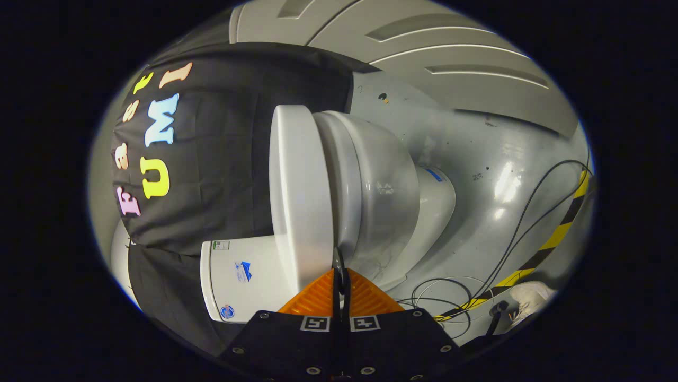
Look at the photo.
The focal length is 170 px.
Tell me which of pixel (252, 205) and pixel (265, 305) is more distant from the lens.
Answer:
pixel (252, 205)
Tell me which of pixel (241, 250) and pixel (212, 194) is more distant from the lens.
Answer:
pixel (212, 194)
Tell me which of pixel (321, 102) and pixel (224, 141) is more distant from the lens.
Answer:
pixel (321, 102)
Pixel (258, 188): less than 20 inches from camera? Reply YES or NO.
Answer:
NO
